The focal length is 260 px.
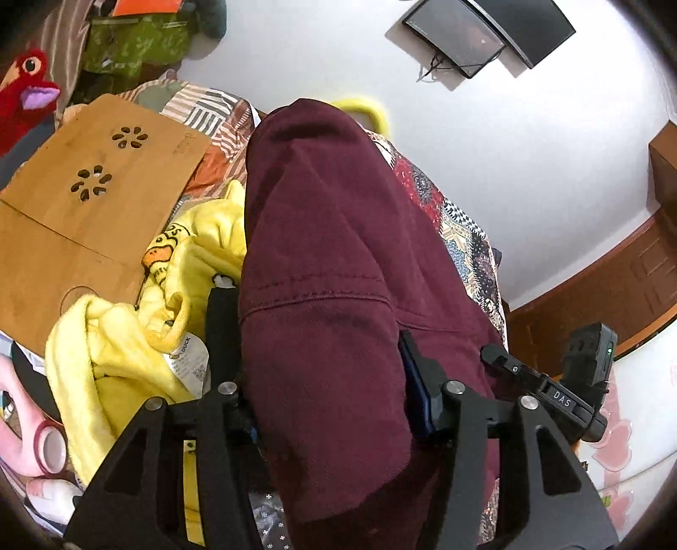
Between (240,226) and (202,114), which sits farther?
(202,114)

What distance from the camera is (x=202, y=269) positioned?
0.268 meters

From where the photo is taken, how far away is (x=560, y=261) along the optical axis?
1.612 metres

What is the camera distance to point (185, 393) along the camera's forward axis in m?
0.189

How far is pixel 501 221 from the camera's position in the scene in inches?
57.21

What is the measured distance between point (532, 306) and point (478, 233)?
178.4cm

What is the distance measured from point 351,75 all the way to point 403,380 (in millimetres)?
1270

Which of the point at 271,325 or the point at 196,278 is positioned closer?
the point at 271,325

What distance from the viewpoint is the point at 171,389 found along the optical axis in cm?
18.0

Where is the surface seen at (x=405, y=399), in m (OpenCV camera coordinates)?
(0.023, 0.044, 0.082)

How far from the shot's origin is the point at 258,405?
0.242 feet

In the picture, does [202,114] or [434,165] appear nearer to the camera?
[202,114]

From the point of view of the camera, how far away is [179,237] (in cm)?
29.8

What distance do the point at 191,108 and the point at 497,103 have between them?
1.287 m

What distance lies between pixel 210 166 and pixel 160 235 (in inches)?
11.93

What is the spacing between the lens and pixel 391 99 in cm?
100.7

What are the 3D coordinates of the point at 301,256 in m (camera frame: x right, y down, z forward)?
(-0.013, -0.006, 0.092)

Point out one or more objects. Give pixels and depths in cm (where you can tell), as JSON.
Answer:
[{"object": "yellow garment", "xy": [169, 296], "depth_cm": 23.4}, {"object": "wooden lap desk", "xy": [85, 199]}, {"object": "large maroon garment", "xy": [322, 271], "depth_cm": 8.9}]
